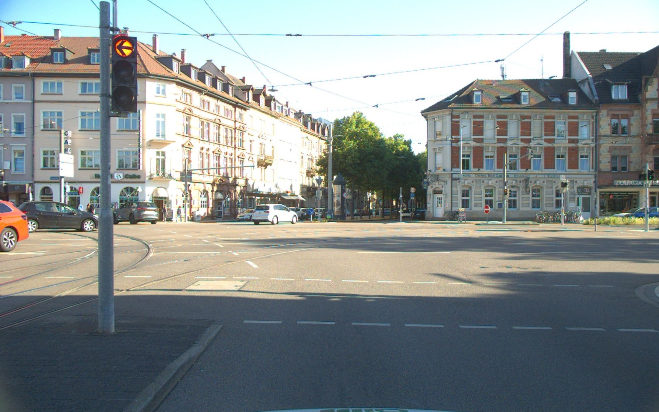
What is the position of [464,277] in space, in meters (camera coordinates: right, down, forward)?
(2.70, 1.49, 11.52)

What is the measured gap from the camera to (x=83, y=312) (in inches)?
286

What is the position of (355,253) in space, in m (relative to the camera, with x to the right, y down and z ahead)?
(0.59, 1.42, 16.11)

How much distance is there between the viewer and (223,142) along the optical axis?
6997cm

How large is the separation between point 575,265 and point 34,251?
596 inches

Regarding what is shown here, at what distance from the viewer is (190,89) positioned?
61.9 m

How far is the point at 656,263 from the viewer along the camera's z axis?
1456 cm

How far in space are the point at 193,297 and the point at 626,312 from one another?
643 cm

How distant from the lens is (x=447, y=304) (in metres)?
8.49

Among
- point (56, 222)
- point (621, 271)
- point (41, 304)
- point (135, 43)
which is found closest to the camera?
point (135, 43)

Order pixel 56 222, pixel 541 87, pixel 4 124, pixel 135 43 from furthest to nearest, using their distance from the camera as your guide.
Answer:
pixel 541 87 → pixel 4 124 → pixel 56 222 → pixel 135 43

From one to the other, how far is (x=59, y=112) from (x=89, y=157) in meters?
5.29

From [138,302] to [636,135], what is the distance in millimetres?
61493

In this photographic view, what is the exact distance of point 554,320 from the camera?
7.52 metres

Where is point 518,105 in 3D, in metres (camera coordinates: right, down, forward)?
(19.12, -9.66, 57.85)

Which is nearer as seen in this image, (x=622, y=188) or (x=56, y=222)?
(x=56, y=222)

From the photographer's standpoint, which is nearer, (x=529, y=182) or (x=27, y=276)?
(x=27, y=276)

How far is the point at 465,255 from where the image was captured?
16.1 meters

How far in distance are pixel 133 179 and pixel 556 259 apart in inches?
1966

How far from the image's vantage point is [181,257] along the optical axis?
14560 mm

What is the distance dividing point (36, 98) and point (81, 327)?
5889cm

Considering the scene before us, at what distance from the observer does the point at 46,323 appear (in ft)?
21.7

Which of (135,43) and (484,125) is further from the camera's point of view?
(484,125)
